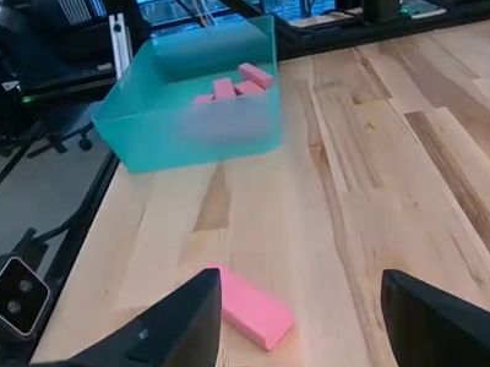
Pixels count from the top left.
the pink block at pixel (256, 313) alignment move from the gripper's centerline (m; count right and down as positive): -0.022, 0.087
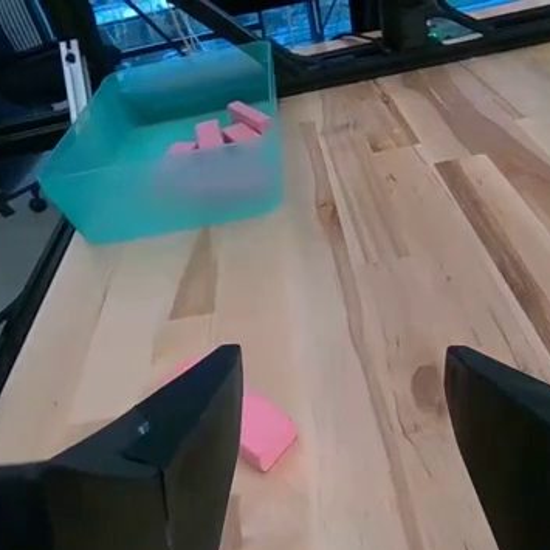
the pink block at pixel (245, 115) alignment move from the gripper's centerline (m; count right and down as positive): -0.076, -0.032
